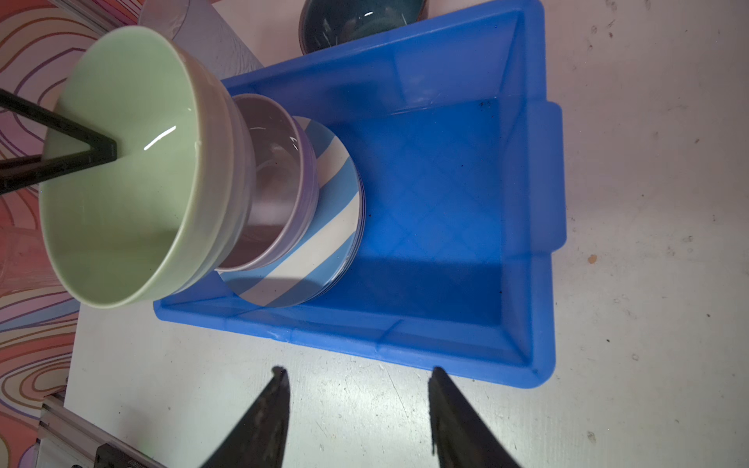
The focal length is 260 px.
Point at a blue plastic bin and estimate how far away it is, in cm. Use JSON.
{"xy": [446, 202], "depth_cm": 27.3}
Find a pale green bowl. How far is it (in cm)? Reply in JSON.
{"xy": [121, 182], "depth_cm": 21.0}
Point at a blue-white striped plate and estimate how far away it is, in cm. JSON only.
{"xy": [316, 252], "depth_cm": 27.6}
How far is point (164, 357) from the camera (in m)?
0.407
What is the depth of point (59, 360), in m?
0.534
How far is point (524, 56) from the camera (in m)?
0.177
